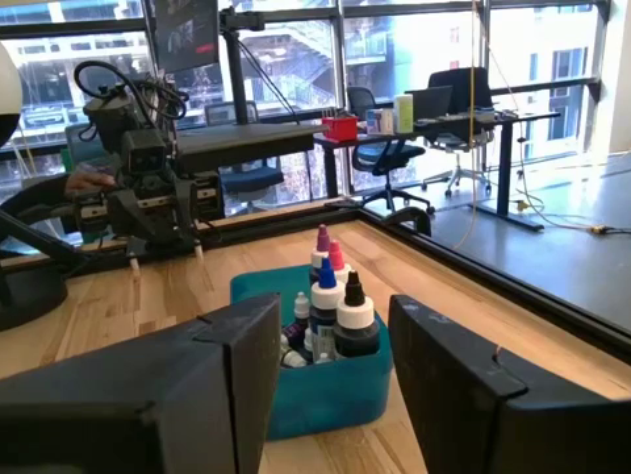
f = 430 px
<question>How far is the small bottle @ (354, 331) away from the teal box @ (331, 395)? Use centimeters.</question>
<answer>About 5.0 centimeters.</answer>
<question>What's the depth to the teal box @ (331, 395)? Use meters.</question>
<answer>It's roughly 0.312 meters from the lens.</answer>
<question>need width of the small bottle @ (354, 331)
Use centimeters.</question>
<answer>Probably around 2.6 centimeters.</answer>
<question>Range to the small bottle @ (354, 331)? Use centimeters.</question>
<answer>Around 31.2 centimeters.</answer>
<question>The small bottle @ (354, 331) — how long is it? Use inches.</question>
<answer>It's 2.4 inches long.</answer>
